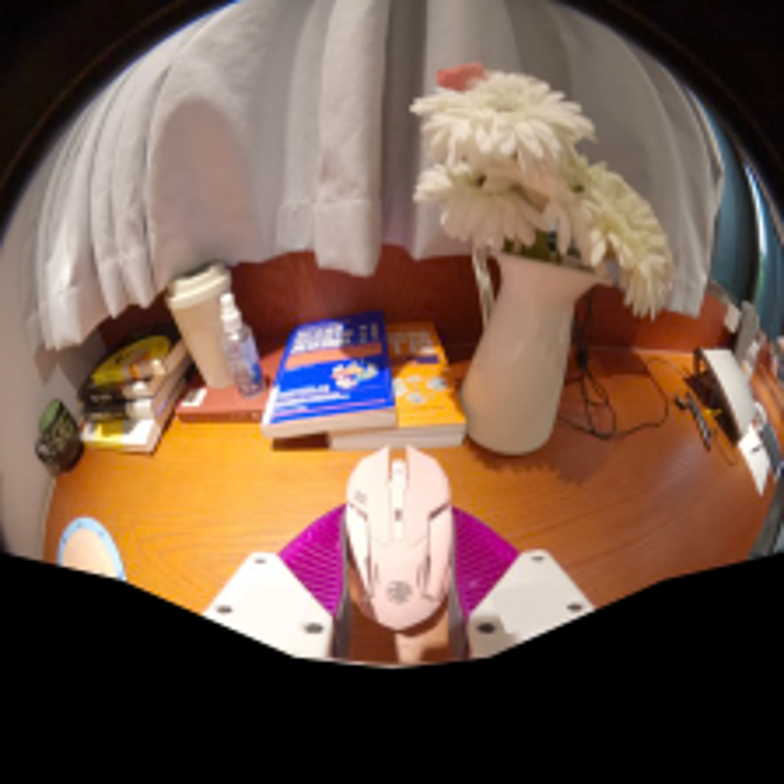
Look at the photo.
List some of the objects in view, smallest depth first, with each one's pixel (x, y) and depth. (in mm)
white flower: [561, 211]; 140 mm
white flower: [477, 211]; 178 mm
white pitcher vase: [516, 372]; 280 mm
white paper cup: [194, 299]; 282 mm
clear spray bottle: [239, 344]; 316 mm
yellow book: [432, 414]; 326 mm
blue book: [334, 372]; 354 mm
red book: [201, 404]; 357 mm
black cable: [593, 393]; 410 mm

